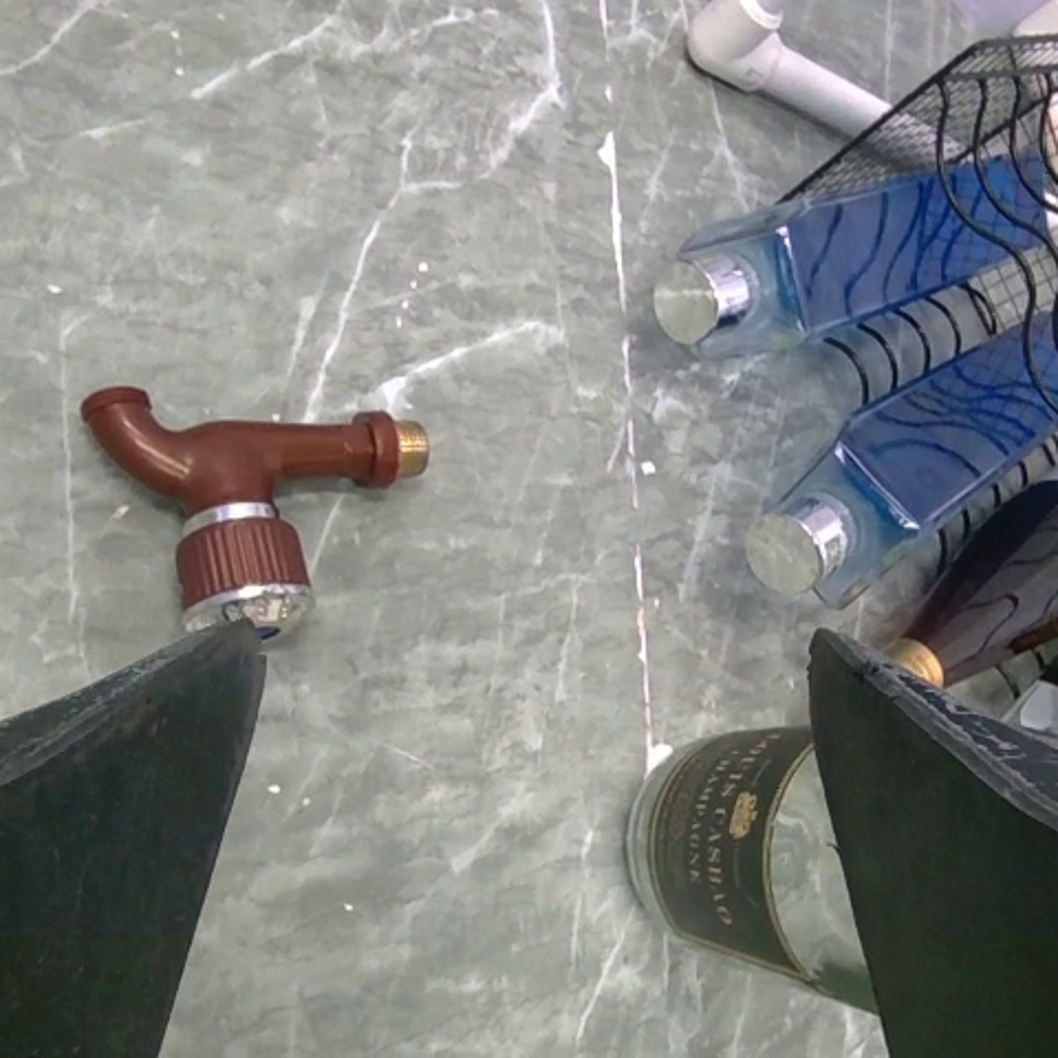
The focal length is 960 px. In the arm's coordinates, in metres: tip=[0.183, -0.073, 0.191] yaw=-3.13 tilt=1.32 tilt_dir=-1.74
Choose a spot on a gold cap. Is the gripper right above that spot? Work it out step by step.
Gold cap: pixel (413, 439)
Going straight down, the gripper lands at: (215, 769)
Offset right in the picture ≈ 0.044 m
Offset up in the picture ≈ 0.113 m
Picture right, in the arm's axes = (cos(yaw), sin(yaw)) = (cos(-3.13), sin(-3.13)) = (-1.000, -0.012)
Picture up, in the arm's axes = (-sin(yaw), cos(yaw)) = (0.012, -1.000)
Move = offset right * picture right + offset up * picture up = 0.044 * (-1.000, -0.012) + 0.113 * (0.012, -1.000) = (-0.043, -0.114) m
Target = tip + move = (0.183, -0.073) + (-0.043, -0.114) = (0.140, -0.187) m
Distance to move = sqrt((-0.043)^2 + (-0.114)^2) = 0.122 m
Lined up (within 0.02 m)? 0.122 >= 0.02, so no
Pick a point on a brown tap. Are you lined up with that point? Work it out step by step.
Brown tap: pixel (212, 463)
Going straight down, the gripper lands at: (215, 769)
Offset right in the picture ≈ -0.020 m
Offset up in the picture ≈ 0.087 m
Picture right, in the arm's axes = (cos(yaw), sin(yaw)) = (cos(-3.13), sin(-3.13)) = (-1.000, -0.012)
Picture up, in the arm's axes = (-sin(yaw), cos(yaw)) = (0.012, -1.000)
Move = offset right * picture right + offset up * picture up = -0.020 * (-1.000, -0.012) + 0.087 * (0.012, -1.000) = (0.021, -0.087) m
Target = tip + move = (0.183, -0.073) + (0.021, -0.087) = (0.204, -0.160) m
Distance to move = sqrt(0.021^2 + (-0.087)^2) = 0.089 m
Lined up (within 0.02 m)? 0.089 >= 0.02, so no
